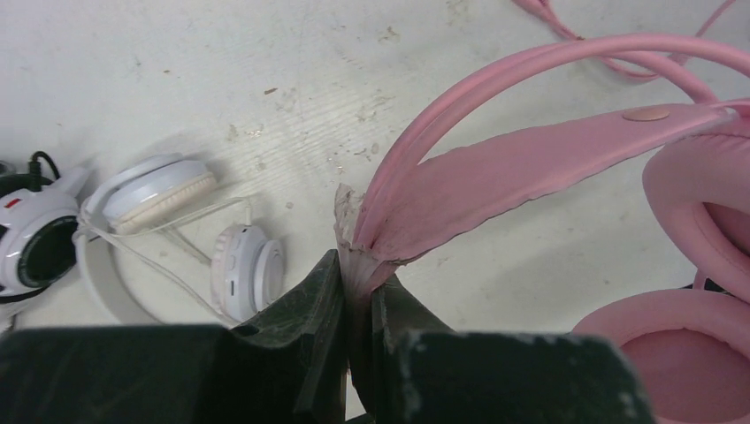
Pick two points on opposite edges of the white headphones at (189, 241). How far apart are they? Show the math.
True span ≈ 16.8 cm
Edge pixels: (100, 305), (248, 199)
Apparent span = sqrt((248 - 100)^2 + (305 - 199)^2) = 182 px
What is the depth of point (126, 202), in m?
0.297
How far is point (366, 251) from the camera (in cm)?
11.4
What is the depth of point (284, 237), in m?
0.383
